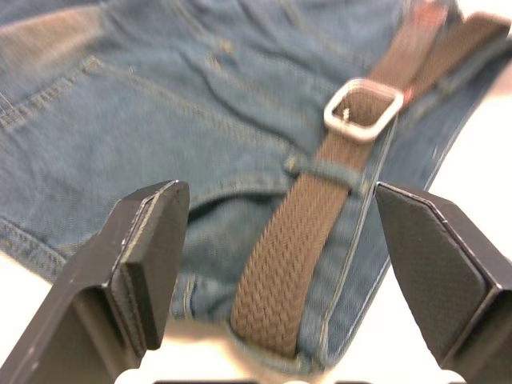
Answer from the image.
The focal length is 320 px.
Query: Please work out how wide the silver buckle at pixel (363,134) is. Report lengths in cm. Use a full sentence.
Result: The physical width of the silver buckle at pixel (363,134) comes out to 4.3 cm.
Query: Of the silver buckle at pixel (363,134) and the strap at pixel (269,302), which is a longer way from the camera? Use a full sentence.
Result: From the camera's viewpoint, the farther of the silver buckle at pixel (363,134) and the strap at pixel (269,302) is the silver buckle.
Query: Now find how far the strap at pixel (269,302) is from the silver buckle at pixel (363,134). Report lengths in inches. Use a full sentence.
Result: Taking depth into account, the silver buckle at pixel (363,134) and the strap at pixel (269,302) are 5.0 in apart.
